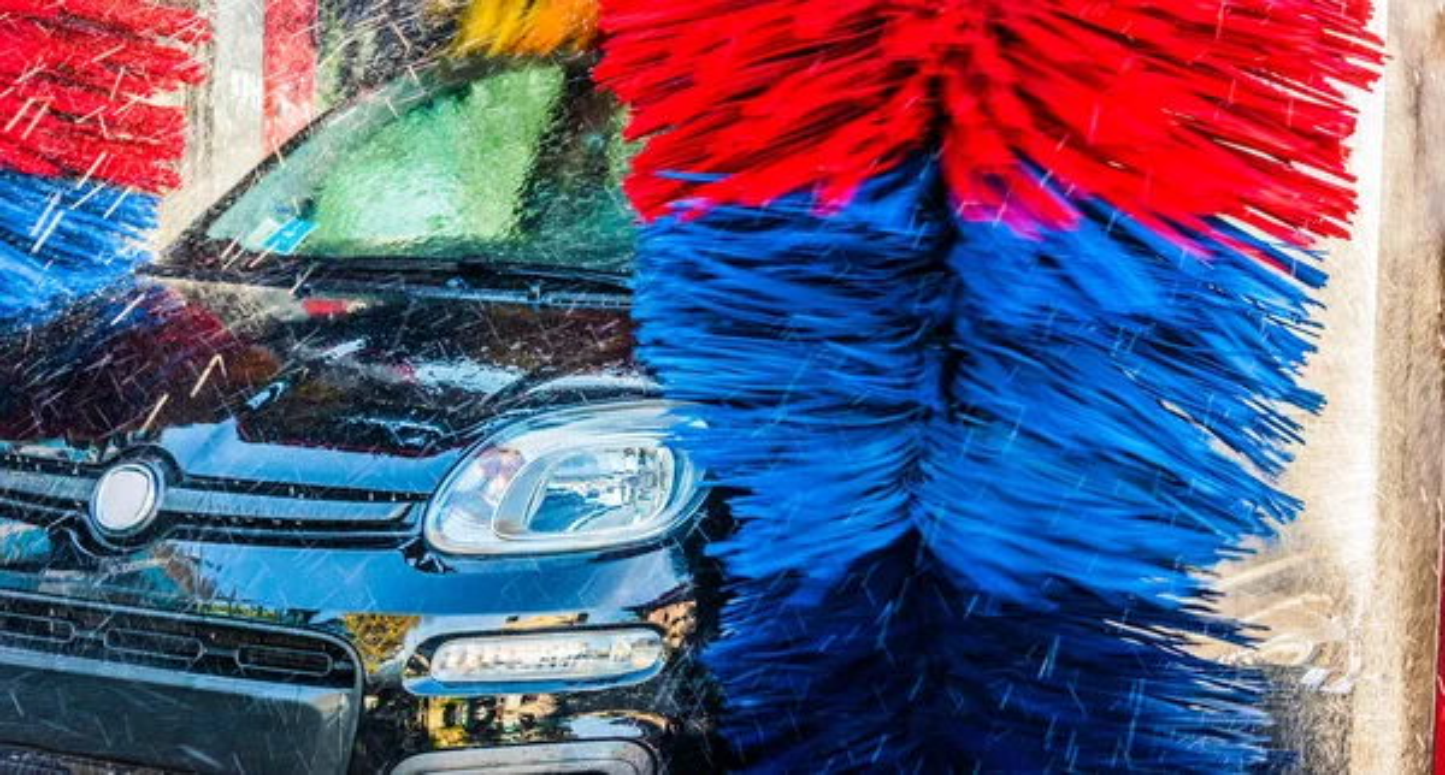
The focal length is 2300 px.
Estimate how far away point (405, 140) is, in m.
3.56
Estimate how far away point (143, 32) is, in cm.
384.2
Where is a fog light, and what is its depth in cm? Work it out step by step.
Position in the image: (550, 658)
Edges: (432, 663), (661, 653)
Size in the image = sqrt((661 - 432)^2 + (663 - 653)^2) = 229 px
Real size ≈ 32.9 cm
Distance = focal length * real size / size in the image = 2300 * 32.9 / 229 = 330.4 cm
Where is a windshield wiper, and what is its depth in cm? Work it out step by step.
Position in the image: (473, 270)
Edges: (311, 261), (629, 277)
Size in the image = sqrt((629 - 311)^2 + (277 - 261)^2) = 318 px
Real size ≈ 48.3 cm
Distance = focal length * real size / size in the image = 2300 * 48.3 / 318 = 349.3 cm
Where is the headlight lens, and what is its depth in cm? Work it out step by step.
Position in the image: (567, 484)
Edges: (427, 516), (687, 458)
Size in the image = sqrt((687 - 427)^2 + (516 - 458)^2) = 266 px
Real size ≈ 38.5 cm
Distance = focal length * real size / size in the image = 2300 * 38.5 / 266 = 332.9 cm
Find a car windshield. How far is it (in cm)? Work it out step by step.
Position in the image: (451, 176)
Edges: (205, 229), (629, 152)
Size in the image = sqrt((629 - 205)^2 + (229 - 152)^2) = 431 px
Real size ≈ 66.0 cm
Distance = focal length * real size / size in the image = 2300 * 66.0 / 431 = 352.2 cm
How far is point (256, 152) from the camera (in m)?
3.69
